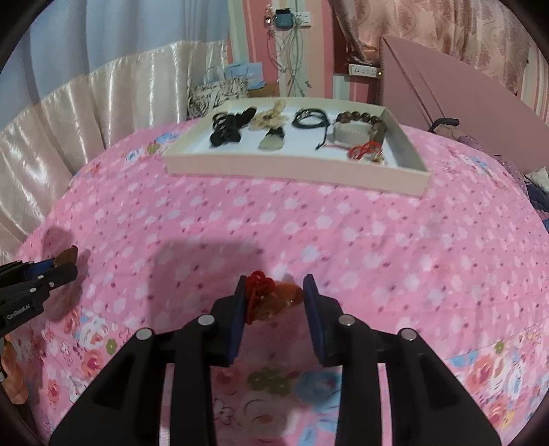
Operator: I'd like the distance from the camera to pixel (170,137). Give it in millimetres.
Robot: 341 millimetres
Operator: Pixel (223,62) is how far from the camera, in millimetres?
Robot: 868 millimetres
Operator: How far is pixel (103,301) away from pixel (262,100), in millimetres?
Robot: 421 millimetres
